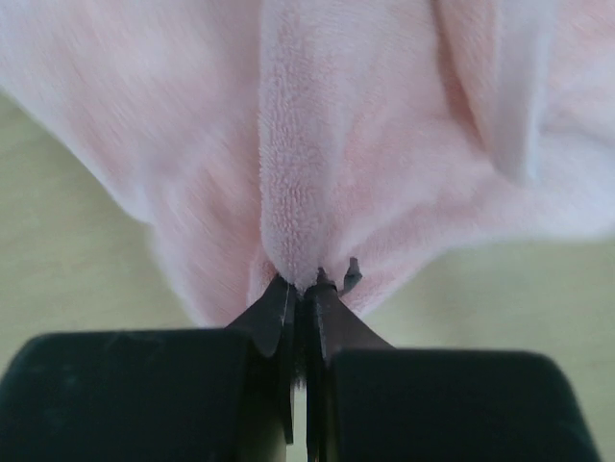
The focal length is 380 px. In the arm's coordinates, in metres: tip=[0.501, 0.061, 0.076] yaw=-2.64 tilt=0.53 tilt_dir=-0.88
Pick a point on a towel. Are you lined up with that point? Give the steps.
Towel: pixel (289, 139)
Going straight down, the gripper lands at: (315, 228)
Error right in the picture ~ -0.007 m
Error up in the picture ~ 0.052 m
Picture right, in the arm's axes = (cos(yaw), sin(yaw)) = (cos(-2.64), sin(-2.64)) = (-0.877, -0.481)
Picture up, in the arm's axes = (-sin(yaw), cos(yaw)) = (0.481, -0.877)
Move = error right * picture right + error up * picture up = -0.007 * (-0.877, -0.481) + 0.052 * (0.481, -0.877) = (0.031, -0.042) m
New position = tip + move = (0.501, 0.061) + (0.031, -0.042) = (0.532, 0.019) m
Distance to move = sqrt(0.031**2 + (-0.042)**2) = 0.052 m
Lined up (within 0.02 m)? 0.052 >= 0.02, so no
